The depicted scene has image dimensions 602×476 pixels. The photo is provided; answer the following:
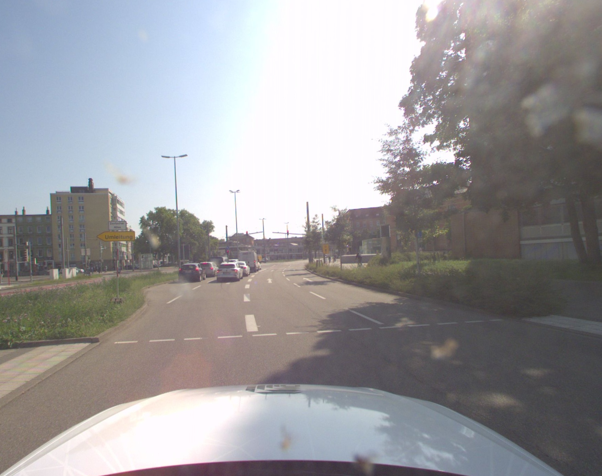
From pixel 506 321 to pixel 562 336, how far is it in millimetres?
1508

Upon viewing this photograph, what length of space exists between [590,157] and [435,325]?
10.0 metres

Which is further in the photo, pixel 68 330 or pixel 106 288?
pixel 106 288

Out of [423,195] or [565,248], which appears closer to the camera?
[423,195]

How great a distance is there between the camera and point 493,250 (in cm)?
3155

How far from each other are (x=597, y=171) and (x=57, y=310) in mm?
16649

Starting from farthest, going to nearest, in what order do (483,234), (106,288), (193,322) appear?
(483,234)
(106,288)
(193,322)

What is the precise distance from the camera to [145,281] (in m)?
19.6

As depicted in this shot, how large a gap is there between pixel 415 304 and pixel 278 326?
5.35 m

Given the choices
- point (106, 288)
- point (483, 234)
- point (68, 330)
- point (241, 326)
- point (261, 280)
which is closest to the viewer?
point (68, 330)

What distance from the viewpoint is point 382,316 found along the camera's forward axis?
865 centimetres

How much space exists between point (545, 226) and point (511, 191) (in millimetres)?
13773

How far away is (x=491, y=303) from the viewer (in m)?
8.89

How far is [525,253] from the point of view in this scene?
96.5ft

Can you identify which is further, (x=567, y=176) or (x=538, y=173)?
(x=538, y=173)

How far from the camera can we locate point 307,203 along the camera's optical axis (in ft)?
188

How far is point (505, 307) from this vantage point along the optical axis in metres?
8.49

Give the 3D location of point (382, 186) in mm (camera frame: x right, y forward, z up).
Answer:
(3011, 13164, 1910)

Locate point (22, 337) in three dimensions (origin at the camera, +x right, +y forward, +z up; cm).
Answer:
(-547, 590, -190)

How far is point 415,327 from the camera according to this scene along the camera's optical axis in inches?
291

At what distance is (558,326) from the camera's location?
23.4 ft

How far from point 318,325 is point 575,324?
517cm

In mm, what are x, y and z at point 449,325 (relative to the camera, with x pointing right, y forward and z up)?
(3193, 7571, -1900)
